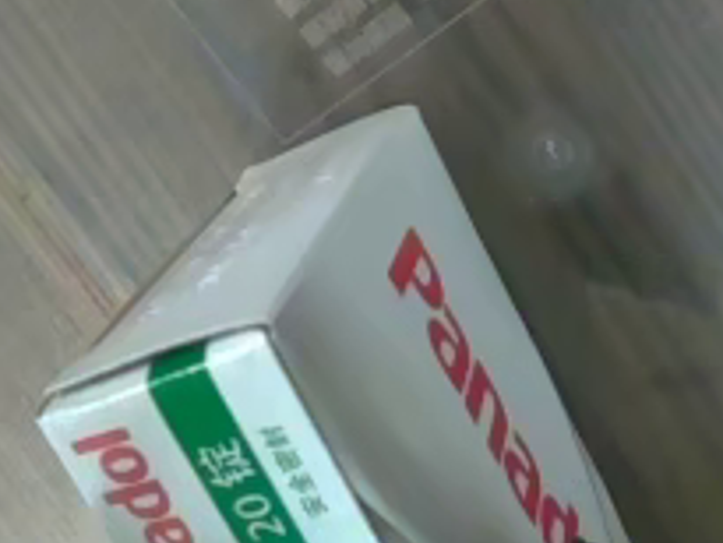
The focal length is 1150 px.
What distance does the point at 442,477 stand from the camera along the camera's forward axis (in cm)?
10.5

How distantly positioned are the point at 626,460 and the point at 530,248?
3.0cm

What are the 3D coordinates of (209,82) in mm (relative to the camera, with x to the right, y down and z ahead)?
(-18, -22, 133)

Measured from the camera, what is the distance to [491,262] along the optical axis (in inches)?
5.37

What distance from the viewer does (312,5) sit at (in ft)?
0.419

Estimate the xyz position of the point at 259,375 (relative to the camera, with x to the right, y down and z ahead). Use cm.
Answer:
(-0.8, 0.8, 8.9)

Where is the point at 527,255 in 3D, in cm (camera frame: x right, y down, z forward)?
(1.9, -0.2, 13.5)

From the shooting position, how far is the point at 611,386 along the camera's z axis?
14.0 centimetres

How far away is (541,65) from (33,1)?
0.197 ft

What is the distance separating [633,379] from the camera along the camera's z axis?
13.9 cm

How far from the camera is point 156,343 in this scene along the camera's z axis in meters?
0.094

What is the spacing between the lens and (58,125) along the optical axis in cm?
13.9

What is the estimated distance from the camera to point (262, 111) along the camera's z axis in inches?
5.27

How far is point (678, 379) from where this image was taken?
0.139 meters
